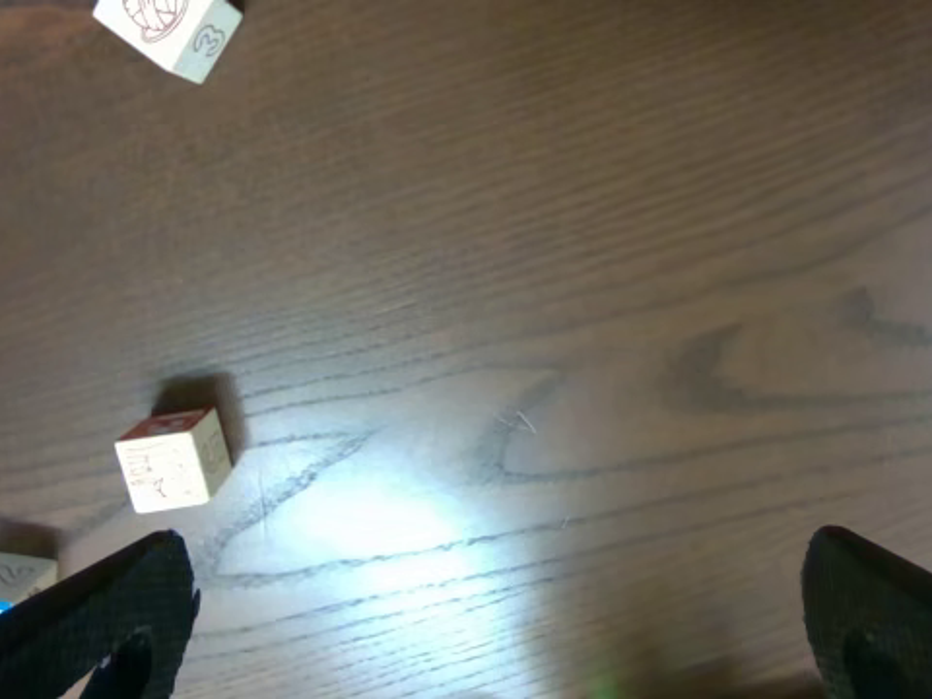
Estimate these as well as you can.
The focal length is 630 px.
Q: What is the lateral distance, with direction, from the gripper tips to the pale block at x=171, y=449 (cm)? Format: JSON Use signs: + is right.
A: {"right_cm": -12.0}
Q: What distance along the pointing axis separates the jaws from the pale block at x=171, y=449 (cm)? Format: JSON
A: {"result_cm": 12.7}
